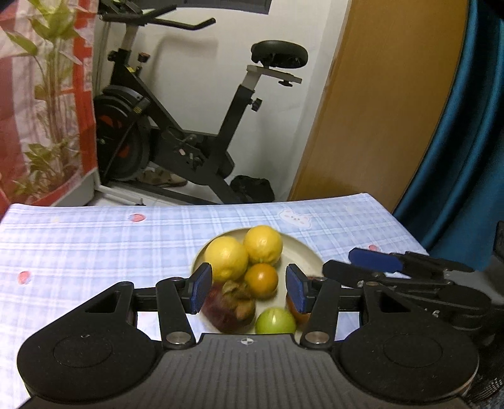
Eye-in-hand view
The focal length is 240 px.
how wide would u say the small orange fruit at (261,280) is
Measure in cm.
I'd say 4.1 cm.
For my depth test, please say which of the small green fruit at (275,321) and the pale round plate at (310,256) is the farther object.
The more distant is the pale round plate.
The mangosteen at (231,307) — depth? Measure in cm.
Approximately 21.5 cm.
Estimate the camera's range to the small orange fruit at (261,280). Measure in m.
Roughly 0.262 m.
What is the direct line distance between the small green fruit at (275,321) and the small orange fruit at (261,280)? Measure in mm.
It's about 55 mm.
